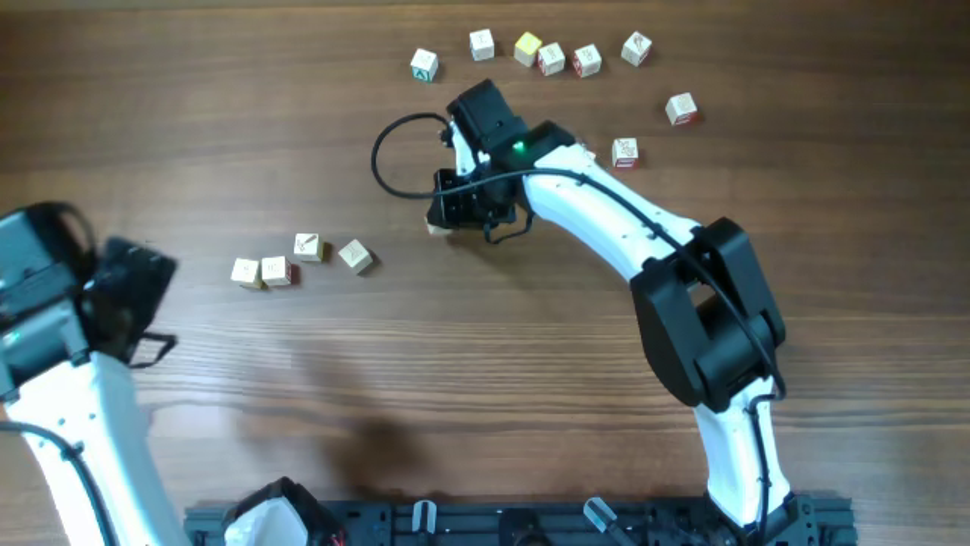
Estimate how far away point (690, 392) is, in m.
0.53
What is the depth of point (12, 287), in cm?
50.1
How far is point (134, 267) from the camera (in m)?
0.64
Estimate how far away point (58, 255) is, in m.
0.52
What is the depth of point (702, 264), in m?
0.54
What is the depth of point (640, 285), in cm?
50.1
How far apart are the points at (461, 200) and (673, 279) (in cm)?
35.9
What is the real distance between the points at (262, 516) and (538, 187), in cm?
39.8
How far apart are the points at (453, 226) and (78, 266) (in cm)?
40.2
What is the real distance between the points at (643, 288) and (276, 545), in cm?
39.1
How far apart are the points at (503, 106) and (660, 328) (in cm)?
31.1
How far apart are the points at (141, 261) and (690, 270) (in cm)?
49.9
